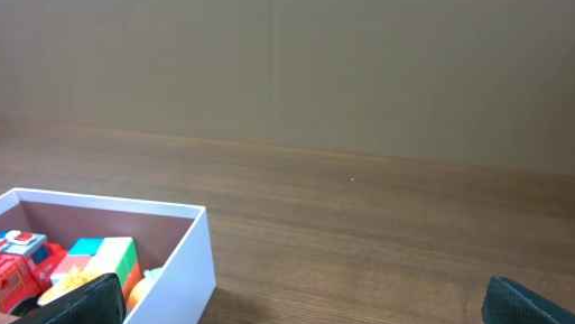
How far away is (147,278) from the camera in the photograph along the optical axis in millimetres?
305

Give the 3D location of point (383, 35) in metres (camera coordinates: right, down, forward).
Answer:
(0.144, -0.188, 0.530)

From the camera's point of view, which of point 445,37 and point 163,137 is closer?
point 445,37

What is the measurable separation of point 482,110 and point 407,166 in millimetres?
142

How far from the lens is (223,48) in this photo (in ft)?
1.998

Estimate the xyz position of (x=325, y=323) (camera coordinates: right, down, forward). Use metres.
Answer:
(0.034, 0.141, 0.316)

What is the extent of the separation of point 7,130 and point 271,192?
0.593 m

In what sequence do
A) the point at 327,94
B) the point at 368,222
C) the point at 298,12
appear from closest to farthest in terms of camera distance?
the point at 368,222 < the point at 298,12 < the point at 327,94

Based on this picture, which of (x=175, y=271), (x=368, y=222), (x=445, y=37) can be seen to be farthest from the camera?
(x=445, y=37)

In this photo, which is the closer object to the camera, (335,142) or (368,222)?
(368,222)

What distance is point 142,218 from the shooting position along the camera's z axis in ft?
1.097

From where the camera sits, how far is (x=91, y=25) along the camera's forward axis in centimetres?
65.5

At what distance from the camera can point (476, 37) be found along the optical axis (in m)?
0.497

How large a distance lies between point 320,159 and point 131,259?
0.349m

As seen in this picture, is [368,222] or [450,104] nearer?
[368,222]

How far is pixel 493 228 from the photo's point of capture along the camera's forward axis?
1.422ft

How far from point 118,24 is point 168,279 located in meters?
0.543

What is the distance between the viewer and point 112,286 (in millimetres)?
92

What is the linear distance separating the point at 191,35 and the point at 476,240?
527 millimetres

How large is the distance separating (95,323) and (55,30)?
758 mm

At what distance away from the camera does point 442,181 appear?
54.3 cm

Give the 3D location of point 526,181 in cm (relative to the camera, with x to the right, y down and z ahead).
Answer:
(36.7, 2.9, 53.5)

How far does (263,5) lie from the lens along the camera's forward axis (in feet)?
1.832
